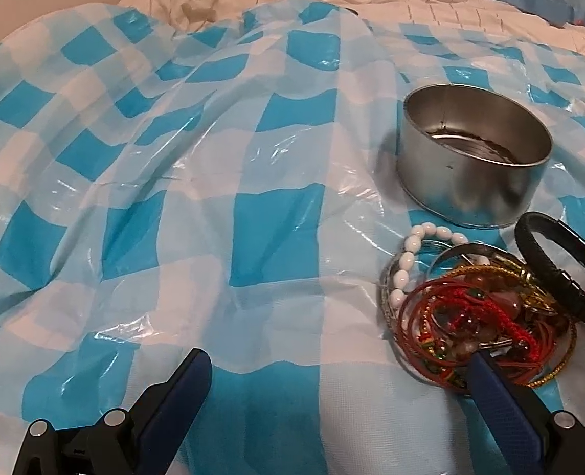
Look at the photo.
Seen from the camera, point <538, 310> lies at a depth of 0.111 meters.
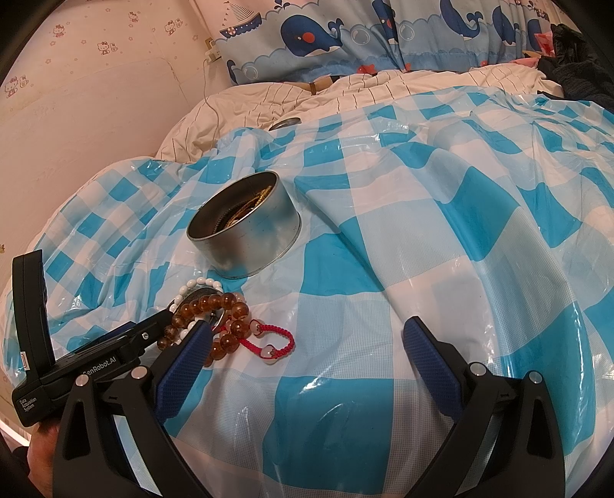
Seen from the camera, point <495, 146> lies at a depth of 0.124 meters.
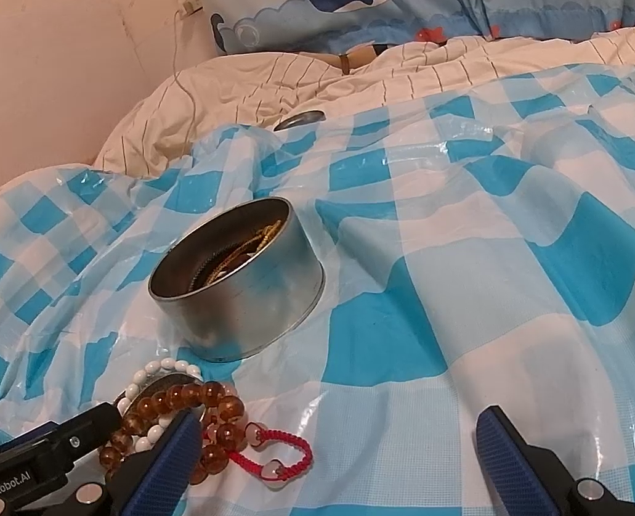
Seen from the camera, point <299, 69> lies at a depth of 0.929 meters.
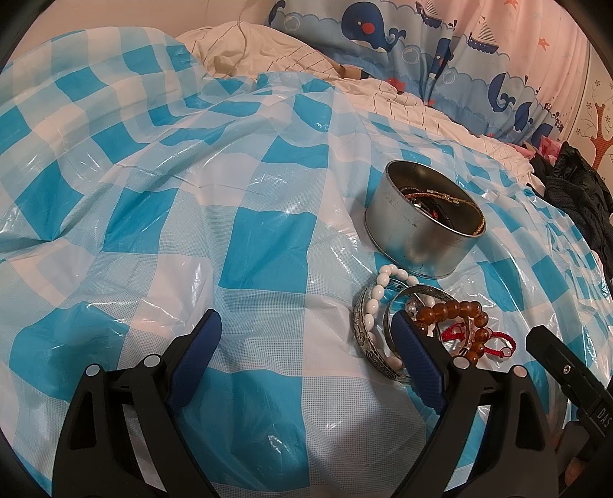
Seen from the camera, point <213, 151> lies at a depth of 0.175 meters.
